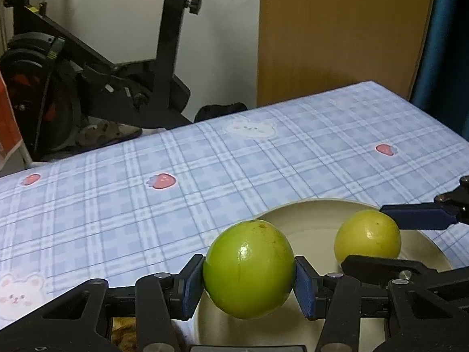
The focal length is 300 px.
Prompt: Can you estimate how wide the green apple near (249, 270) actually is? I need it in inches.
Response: Best guess: 1.7 in.

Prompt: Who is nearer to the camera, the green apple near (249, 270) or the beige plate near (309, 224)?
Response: The green apple sits closer.

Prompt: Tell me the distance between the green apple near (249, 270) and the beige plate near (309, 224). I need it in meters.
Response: About 0.134 m.

